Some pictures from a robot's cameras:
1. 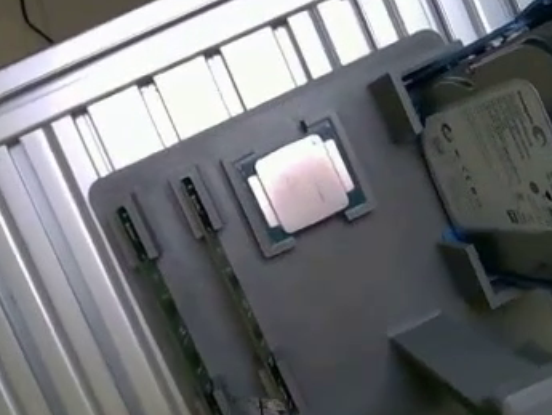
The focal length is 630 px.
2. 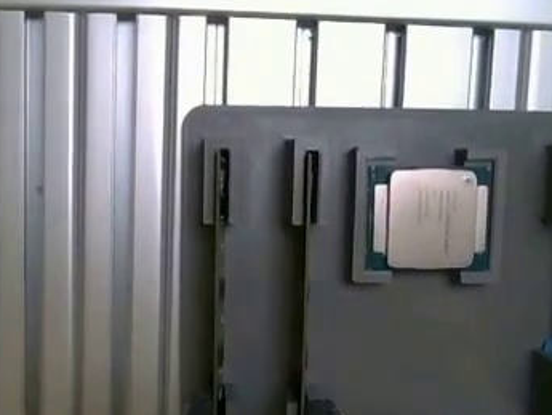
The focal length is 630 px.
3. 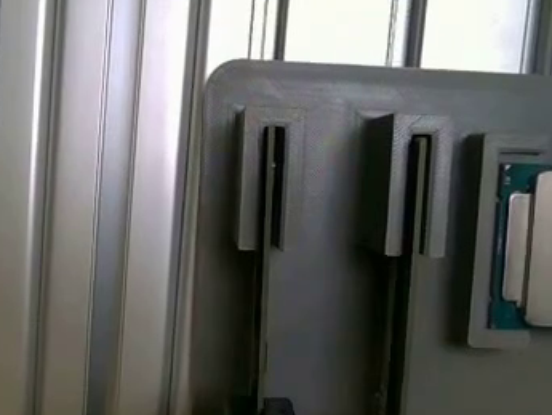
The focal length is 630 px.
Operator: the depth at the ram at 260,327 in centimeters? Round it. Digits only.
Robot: 17
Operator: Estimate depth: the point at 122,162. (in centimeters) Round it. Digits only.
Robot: 18
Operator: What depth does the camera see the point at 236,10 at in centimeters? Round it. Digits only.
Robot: 18
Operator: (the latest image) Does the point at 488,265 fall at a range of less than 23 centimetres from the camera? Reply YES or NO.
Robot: YES
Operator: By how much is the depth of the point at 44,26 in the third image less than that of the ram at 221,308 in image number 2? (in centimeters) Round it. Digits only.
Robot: 10
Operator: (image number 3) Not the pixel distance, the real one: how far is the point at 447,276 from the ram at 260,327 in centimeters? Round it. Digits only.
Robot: 6
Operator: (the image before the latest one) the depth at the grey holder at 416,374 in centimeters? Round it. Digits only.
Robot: 29
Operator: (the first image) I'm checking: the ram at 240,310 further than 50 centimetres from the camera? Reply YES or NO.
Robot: NO
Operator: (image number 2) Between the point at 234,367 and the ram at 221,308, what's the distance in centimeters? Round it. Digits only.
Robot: 3
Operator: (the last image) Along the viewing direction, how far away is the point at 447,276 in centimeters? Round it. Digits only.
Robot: 18
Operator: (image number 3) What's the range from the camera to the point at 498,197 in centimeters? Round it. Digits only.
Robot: 18
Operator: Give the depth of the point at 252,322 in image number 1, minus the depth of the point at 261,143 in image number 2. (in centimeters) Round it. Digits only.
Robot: 6
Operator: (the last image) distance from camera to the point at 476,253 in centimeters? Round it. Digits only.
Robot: 18
